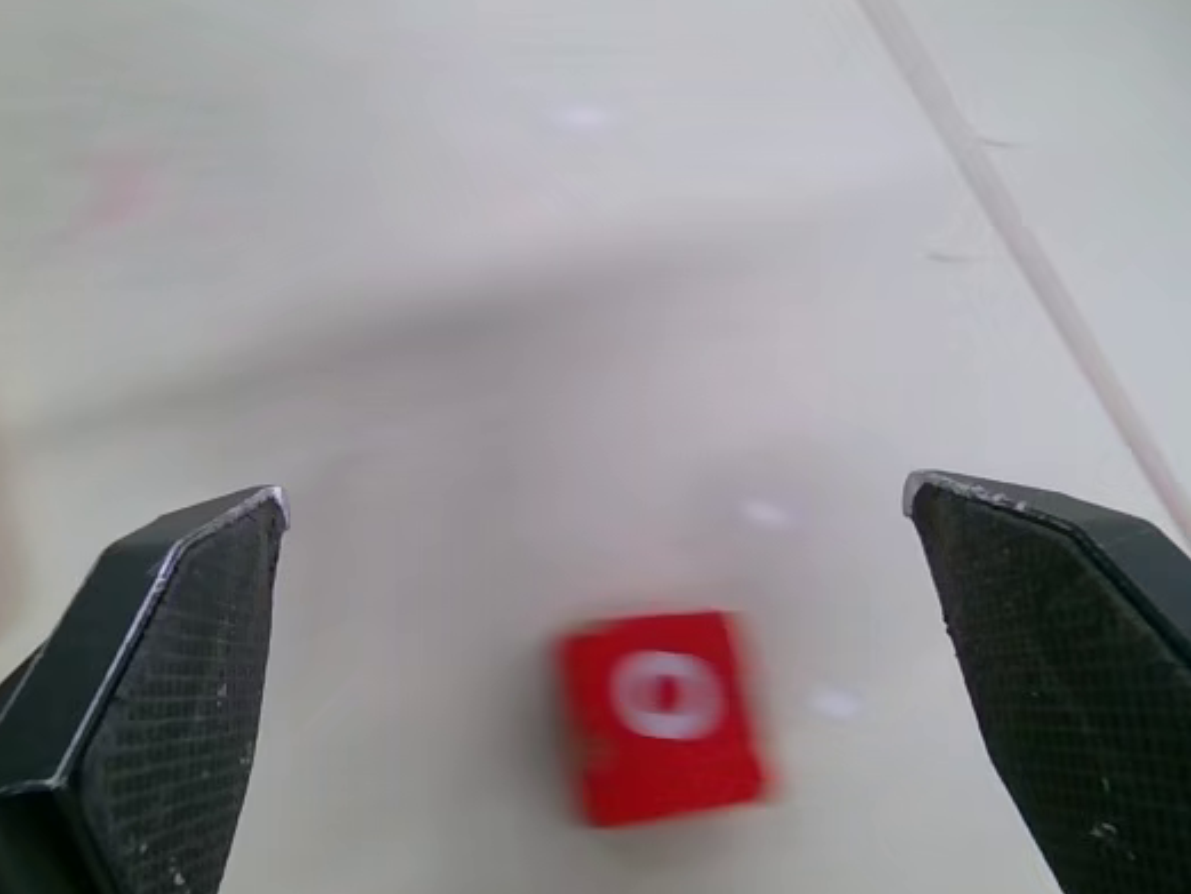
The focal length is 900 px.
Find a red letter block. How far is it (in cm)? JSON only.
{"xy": [654, 682], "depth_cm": 13.1}
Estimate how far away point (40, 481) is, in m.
0.132
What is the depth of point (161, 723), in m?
0.067
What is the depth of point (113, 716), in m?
0.062
